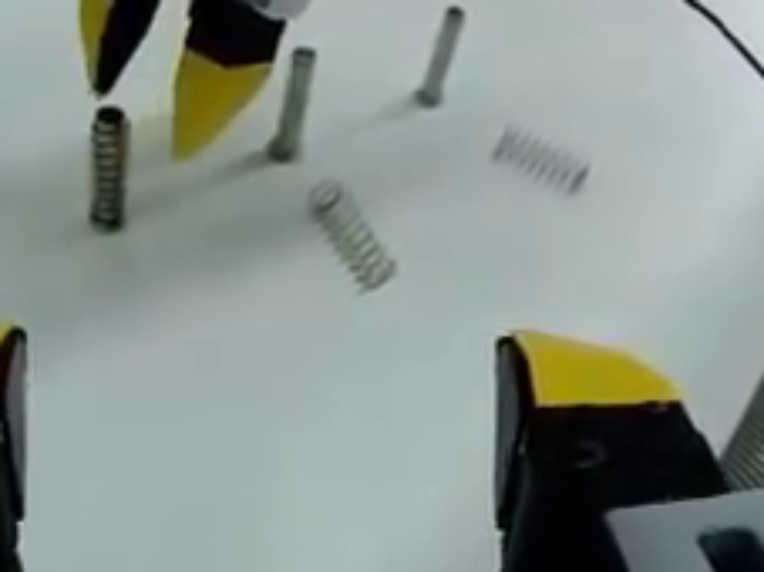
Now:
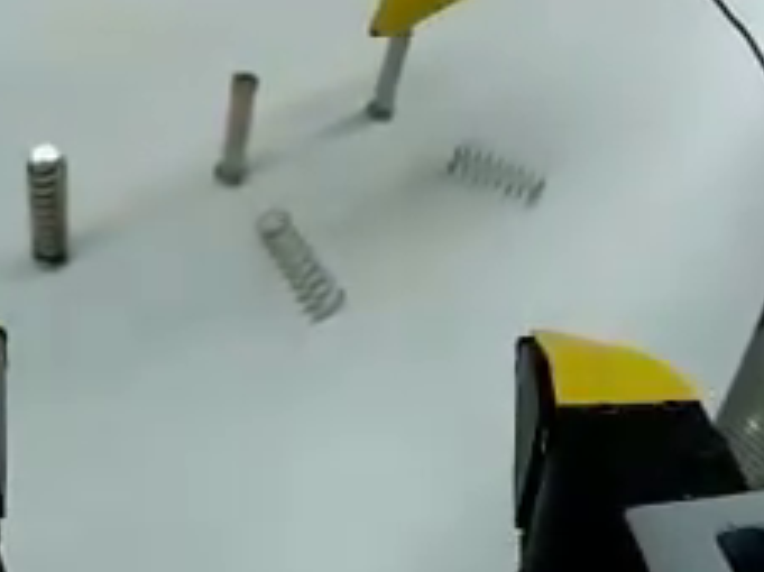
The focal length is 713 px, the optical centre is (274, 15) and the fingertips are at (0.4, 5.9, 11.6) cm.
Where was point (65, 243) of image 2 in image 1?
[122, 207]
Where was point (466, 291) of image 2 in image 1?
[510, 270]
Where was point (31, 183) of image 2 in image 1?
[95, 141]
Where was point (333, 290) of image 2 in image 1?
[384, 260]
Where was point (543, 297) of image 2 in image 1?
[575, 283]
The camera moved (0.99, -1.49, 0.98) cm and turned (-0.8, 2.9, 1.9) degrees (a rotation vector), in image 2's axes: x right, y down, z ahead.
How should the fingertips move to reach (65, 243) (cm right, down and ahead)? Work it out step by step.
In image 1: (122, 207)
Lens distortion: too large to triangulate
Depth ≈ 27.4 cm
Right of the camera ≈ -8.6 cm
Down from the camera ≈ 9.4 cm
From the fingertips = (right, down, depth) − fingertips = (-8.6, 9.4, 27.4) − (0.4, 5.9, 11.6) = (-9.0, 3.5, 15.8) cm
Would the fingertips close on that exact spot? no
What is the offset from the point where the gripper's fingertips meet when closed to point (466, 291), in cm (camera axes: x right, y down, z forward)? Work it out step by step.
In image 1: (510, 270)
Lens distortion: large, but it mostly cancels out here
Corrected for the turn = (510, 270) rotated by (0.8, -2.9, -1.9) degrees = (478, 248)
Shift in y = 248 − 291 = -43 px
Pixels from centre = 248 − 15 = 233 px
Depth = (focal length × move down − pixels from centre × move ahead) ÷ shift = (713 × (-1.49) − 233 × 0.98) ÷ (-43) = (-1062.37 − 228.34) ÷ (-43) = -1290.71 ÷ (-43) = 30.0 cm
Right of the camera ≈ 8.7 cm
Down from the camera ≈ 12.6 cm
From the fingertips = (right, down, depth) − fingertips = (8.7, 12.6, 30.0) − (0.4, 5.9, 11.6) = (8.3, 6.7, 18.4) cm
Would the fingertips close on that exact spot? no
